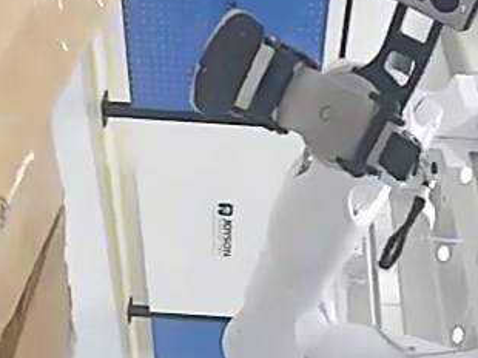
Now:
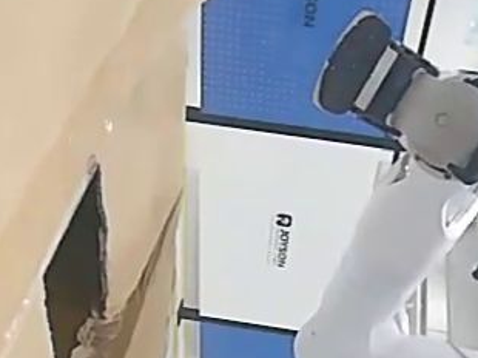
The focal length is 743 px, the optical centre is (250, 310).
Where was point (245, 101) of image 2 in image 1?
[172, 92]
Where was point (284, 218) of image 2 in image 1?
[225, 207]
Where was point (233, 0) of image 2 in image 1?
out of view
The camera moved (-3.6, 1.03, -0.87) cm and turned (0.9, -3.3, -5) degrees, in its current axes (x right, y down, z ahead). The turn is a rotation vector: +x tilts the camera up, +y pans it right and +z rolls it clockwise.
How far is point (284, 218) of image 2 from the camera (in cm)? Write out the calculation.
In image 1: (225, 207)
Lens distortion: small
Corrected for the turn = (225, 207) rotated by (-0.9, 3.3, 5) degrees = (276, 219)
Disparity in x = 276 − 284 = -8 px, too small to triangulate
Depth by eye ≈ 384.5 cm
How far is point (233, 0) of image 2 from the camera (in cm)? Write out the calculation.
In image 1: out of view, so can't triangulate
Depth by eye ≈ 309.6 cm
